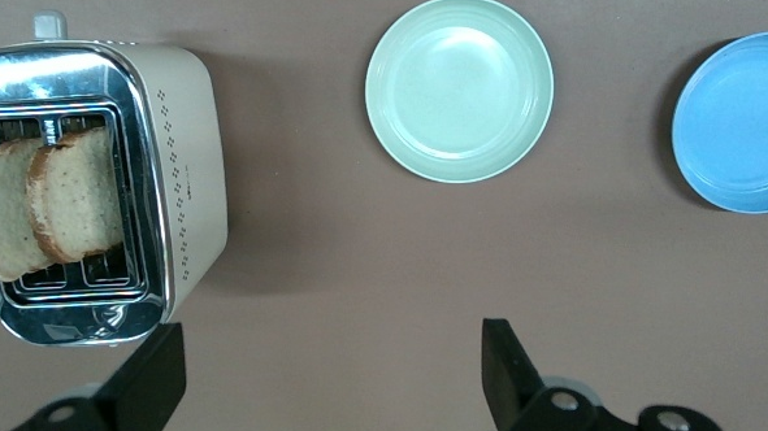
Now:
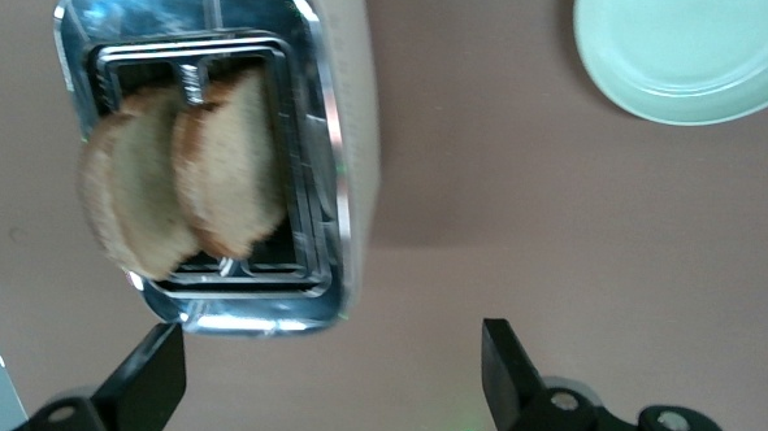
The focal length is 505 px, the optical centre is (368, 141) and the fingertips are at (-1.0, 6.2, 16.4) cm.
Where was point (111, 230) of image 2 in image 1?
out of view
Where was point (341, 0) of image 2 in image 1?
[183, 85]
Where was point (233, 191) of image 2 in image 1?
[73, 210]
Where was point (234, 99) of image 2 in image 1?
[81, 144]
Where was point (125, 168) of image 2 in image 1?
out of view
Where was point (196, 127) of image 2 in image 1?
[45, 158]
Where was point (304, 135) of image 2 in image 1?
[131, 171]
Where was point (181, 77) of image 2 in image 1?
[44, 129]
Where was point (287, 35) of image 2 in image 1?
[120, 100]
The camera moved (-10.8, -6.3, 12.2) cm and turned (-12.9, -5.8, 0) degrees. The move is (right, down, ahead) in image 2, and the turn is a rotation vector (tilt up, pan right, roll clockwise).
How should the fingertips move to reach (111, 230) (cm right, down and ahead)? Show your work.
In image 1: out of view, so can't triangulate
Depth ≈ 25.6 cm
Right of the camera = (x - centre x) * depth / focal length = (111 - 368) * 25.6 / 505 = -13.0 cm
Down from the camera = (y - centre y) * depth / focal length = (230 - 141) * 25.6 / 505 = 4.5 cm
From the fingertips = (right, down, depth) - fingertips = (-13.0, 4.5, 25.6) - (-1.0, 6.2, 16.4) = (-12.0, -1.7, 9.2) cm
Between the fingers? no
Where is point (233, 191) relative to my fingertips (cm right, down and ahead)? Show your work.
In image 1: (73, 210)
Lens distortion: small
Without the rotation = (73, 210) rotated by (12.9, 5.8, 0) degrees = (139, 95)
Shift in y = 95 - 191 = -96 px
Pixels from centre = 95 - 141 = -46 px
Depth = (focal length * move down - pixels from centre * move ahead) / shift = (505 * (-6.3) - (-46) * 12.2) / (-96) = (-3181.5 - (-561.2)) / (-96) = -2620.3 / (-96) = 27.3 cm
Right of the camera = (x - centre x) * depth / focal length = (233 - 368) * 27.3 / 505 = -7.3 cm
Down from the camera = (y - centre y) * depth / focal length = (191 - 141) * 27.3 / 505 = 2.7 cm
From the fingertips = (right, down, depth) - fingertips = (-7.3, 2.7, 27.3) - (-1.0, 6.2, 16.4) = (-6.3, -3.5, 10.9) cm
Between the fingers? no
